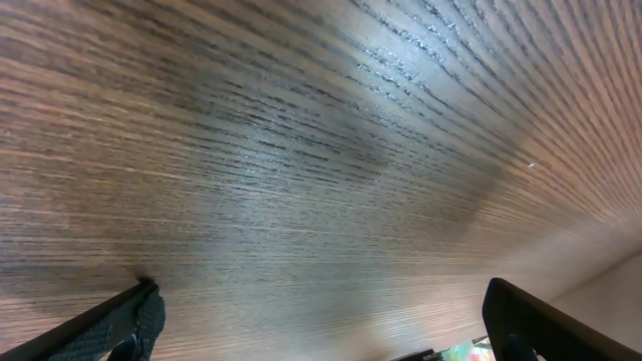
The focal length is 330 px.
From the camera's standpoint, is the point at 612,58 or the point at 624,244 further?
the point at 624,244

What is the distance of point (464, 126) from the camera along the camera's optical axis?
0.094 meters

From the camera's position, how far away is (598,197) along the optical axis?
8.11 inches

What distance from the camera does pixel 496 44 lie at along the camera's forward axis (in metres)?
0.074

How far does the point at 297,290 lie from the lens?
0.140 metres

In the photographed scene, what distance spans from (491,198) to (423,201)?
0.141ft

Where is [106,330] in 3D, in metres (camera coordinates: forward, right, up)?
(0.073, -0.049, -0.034)

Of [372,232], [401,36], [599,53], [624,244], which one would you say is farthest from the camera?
[624,244]

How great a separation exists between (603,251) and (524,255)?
0.253 meters

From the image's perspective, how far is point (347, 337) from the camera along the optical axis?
0.811ft

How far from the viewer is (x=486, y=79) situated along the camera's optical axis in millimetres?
82

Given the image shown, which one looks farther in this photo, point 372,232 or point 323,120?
point 372,232

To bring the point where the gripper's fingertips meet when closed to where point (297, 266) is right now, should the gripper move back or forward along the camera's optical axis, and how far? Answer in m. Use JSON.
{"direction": "forward", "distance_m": 0.028}

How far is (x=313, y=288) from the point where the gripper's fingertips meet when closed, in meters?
0.052

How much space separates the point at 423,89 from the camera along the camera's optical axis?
77 mm

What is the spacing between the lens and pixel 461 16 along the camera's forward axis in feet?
0.213

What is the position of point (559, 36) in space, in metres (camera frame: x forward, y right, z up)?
(0.080, 0.059, 0.036)

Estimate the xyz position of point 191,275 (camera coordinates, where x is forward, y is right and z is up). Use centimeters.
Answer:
(10.0, -4.0, -2.9)

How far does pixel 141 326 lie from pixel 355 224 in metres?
0.070

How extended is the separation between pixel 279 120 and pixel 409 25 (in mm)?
32

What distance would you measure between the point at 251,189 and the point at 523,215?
16.1cm

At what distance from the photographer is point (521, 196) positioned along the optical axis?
153 mm

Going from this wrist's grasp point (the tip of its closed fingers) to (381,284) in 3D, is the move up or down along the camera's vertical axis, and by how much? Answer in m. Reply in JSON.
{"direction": "down", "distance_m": 0.022}

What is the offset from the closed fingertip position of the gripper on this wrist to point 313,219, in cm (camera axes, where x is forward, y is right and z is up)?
(0.6, -0.2, 2.2)

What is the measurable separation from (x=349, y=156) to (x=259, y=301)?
81 mm

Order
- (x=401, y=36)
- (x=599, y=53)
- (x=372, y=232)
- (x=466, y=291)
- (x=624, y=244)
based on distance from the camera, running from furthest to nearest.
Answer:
(x=624, y=244) > (x=466, y=291) > (x=372, y=232) > (x=599, y=53) > (x=401, y=36)

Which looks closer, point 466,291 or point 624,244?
point 466,291
